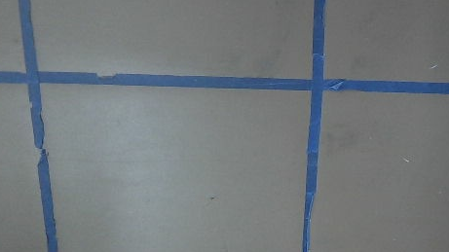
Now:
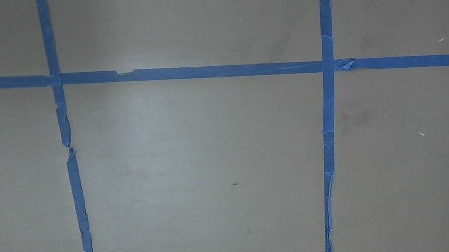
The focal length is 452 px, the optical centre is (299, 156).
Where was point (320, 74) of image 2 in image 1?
[309, 92]
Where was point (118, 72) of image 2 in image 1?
[99, 75]
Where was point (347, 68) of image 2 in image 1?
[336, 88]
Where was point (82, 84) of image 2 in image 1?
[59, 84]
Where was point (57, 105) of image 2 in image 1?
[32, 104]
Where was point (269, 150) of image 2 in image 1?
[250, 166]
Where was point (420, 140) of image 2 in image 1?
[405, 166]
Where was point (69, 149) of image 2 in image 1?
[41, 150]
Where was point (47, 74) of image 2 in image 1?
[23, 71]
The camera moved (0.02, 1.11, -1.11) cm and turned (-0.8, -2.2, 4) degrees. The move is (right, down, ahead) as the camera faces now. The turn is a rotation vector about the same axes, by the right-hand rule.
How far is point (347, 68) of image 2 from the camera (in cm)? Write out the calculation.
Match in image 1: (336, 88)
Lens distortion: small
Corrected for the turn = (336, 88) rotated by (0.8, 2.2, -4) degrees = (349, 78)
Parallax in y = 78 - 68 = 10 px
Pixels from centre = 78 - 156 = -78 px
Depth = (focal length * move down - pixels from centre * move ahead) / parallax = (452 * 1.11 - (-78) * (-1.11)) / 10 = (501.72 - 86.58) / 10 = 415.14 / 10 = 41.5 cm
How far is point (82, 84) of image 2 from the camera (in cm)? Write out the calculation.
Match in image 1: (59, 84)
Lens distortion: small
Corrected for the turn = (59, 84) rotated by (0.8, 2.2, -4) degrees = (76, 95)
Parallax in y = 95 - 84 = 11 px
Pixels from centre = 95 - 156 = -61 px
Depth = (focal length * move down - pixels from centre * move ahead) / parallax = (452 * 1.11 - (-61) * (-1.11)) / 11 = (501.72 - 67.71) / 11 = 434.01 / 11 = 39.5 cm
